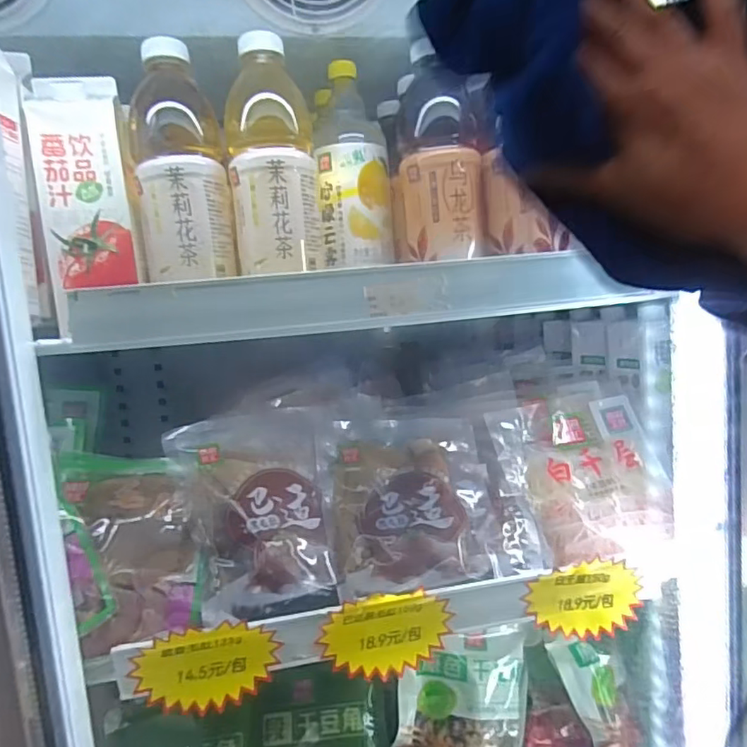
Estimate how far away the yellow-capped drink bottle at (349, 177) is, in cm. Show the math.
Opposite edges: (342, 59), (361, 266)
Physical size ≈ 22.3 cm
Size in pixels = √((361 − 342)² + (266 − 59)²) = 208 px
Focal length ≈ 560 px
Depth = focal length × physical size ÷ size in pixels = 560 × 22.3 ÷ 208 = 60.0 cm
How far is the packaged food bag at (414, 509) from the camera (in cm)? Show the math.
Opposite edges: (412, 418), (412, 591)
Physical size ≈ 14.9 cm
Size in pixels = 591 − 418 = 173 px
Depth = focal length × physical size ÷ size in pixels = 560 × 14.9 ÷ 173 = 48.2 cm
